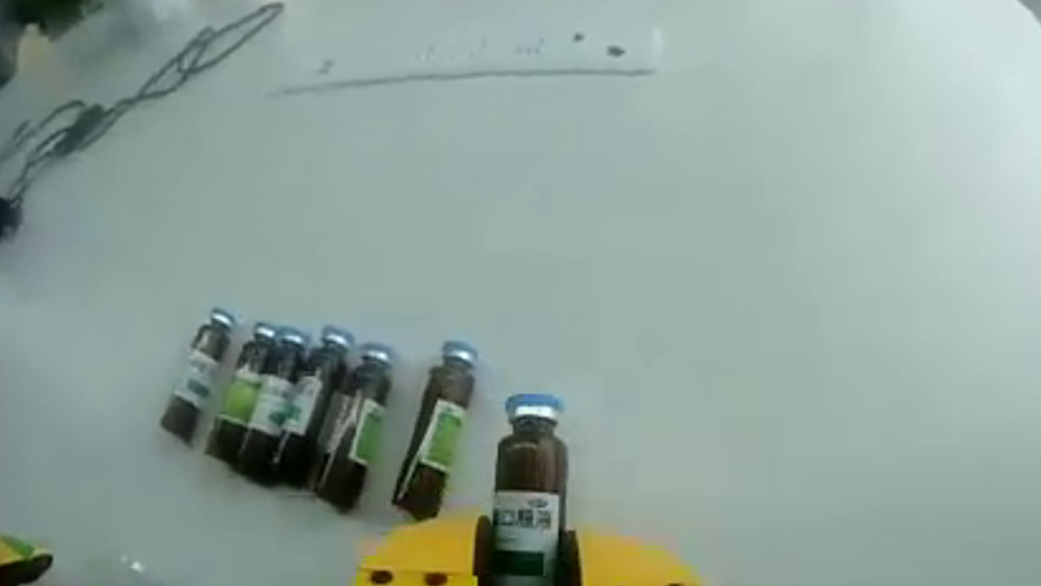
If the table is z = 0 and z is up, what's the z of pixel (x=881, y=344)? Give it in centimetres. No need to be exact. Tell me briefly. Pixel (x=881, y=344) is 0 cm above the table.
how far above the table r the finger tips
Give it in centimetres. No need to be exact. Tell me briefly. The tool tip's height over the table is 5 cm.
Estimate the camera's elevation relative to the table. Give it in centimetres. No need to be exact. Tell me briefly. The camera is 19 cm above the table.
